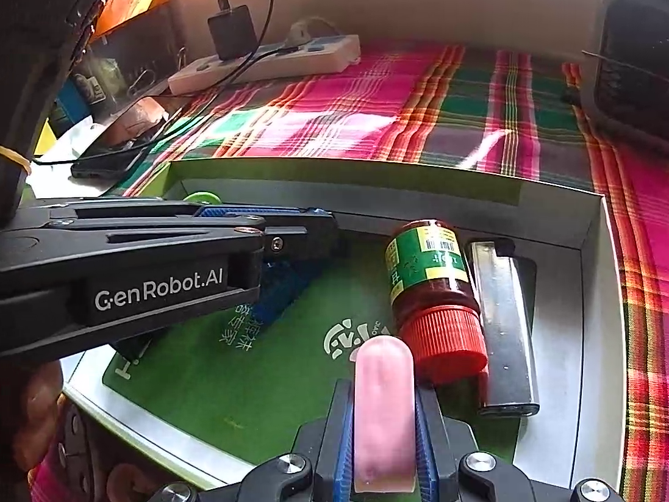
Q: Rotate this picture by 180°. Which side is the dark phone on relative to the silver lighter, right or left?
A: right
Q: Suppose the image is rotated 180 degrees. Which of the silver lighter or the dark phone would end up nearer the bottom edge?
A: the dark phone
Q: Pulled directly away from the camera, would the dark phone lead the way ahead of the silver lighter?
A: yes
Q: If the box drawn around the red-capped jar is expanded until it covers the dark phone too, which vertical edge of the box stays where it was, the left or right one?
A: right
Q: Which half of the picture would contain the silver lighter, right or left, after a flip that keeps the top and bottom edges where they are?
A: left
